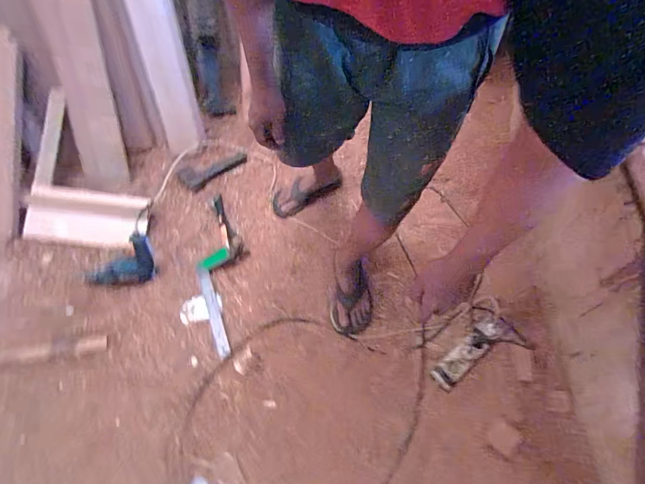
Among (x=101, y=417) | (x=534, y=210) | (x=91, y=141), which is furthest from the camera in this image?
(x=91, y=141)

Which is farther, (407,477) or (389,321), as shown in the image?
(389,321)

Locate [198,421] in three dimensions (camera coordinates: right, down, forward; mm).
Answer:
(-340, 494, 1057)

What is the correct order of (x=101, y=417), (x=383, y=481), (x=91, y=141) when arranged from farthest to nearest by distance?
(x=91, y=141) → (x=101, y=417) → (x=383, y=481)

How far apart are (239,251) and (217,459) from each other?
1.990 feet

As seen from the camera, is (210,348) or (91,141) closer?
(210,348)

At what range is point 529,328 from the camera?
45.94 inches

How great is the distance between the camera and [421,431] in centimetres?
105.7

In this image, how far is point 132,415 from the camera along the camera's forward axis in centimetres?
108.2

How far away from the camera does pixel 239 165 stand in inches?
60.37

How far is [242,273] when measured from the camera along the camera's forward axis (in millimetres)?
1260

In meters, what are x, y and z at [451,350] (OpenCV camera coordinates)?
(0.387, 0.325, 1.152)

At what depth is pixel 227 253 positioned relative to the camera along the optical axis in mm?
1276

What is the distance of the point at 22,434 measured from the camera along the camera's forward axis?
1073mm

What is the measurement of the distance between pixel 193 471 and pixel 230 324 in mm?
388

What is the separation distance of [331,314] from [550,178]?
834mm

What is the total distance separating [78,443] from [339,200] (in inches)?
42.79

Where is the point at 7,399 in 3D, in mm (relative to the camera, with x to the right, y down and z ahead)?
(-903, 451, 1101)

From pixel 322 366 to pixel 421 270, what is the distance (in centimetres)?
46.5

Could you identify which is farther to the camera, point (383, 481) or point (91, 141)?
point (91, 141)

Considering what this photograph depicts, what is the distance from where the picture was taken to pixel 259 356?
1.111 m

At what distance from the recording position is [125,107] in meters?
1.445

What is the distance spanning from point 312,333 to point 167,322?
1.489 ft
